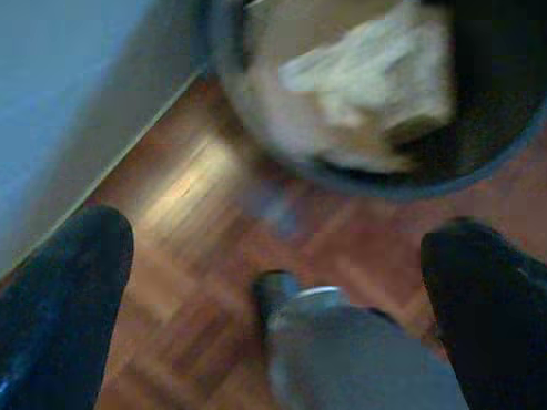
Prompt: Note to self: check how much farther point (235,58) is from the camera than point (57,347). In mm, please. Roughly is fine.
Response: 310 millimeters

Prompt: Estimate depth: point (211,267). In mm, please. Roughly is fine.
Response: 601 millimeters

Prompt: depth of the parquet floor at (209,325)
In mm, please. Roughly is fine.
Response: 605 millimeters

